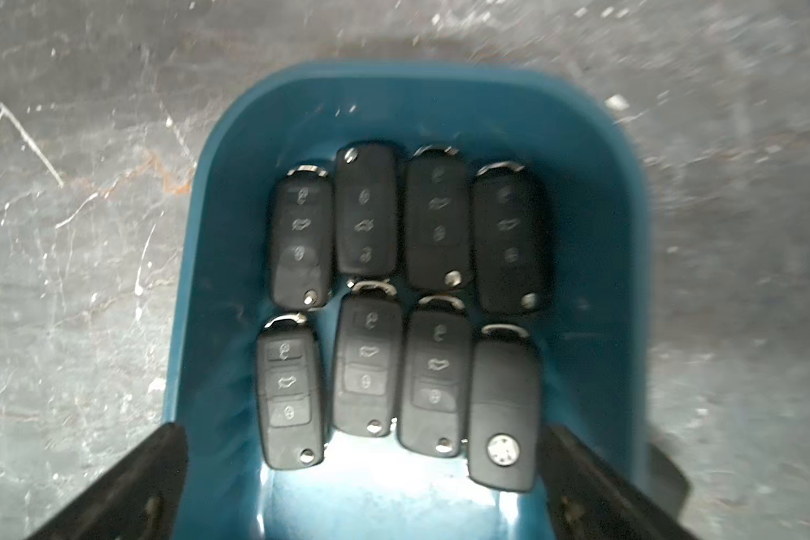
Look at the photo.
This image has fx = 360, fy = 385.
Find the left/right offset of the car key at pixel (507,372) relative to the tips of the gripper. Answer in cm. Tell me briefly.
Probably 6.3 centimetres right.
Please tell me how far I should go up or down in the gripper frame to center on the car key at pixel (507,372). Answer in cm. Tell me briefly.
It's 4.1 centimetres down.
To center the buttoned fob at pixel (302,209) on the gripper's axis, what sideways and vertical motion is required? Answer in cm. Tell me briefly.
Move 3.4 centimetres left and 1.5 centimetres up.
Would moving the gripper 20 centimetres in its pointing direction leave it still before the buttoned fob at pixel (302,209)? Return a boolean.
false
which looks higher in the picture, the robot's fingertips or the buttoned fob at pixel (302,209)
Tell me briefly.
In the picture, the buttoned fob at pixel (302,209) appears higher than the robot's fingertips.
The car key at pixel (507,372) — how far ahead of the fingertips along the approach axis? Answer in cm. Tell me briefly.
Roughly 6.1 centimetres.
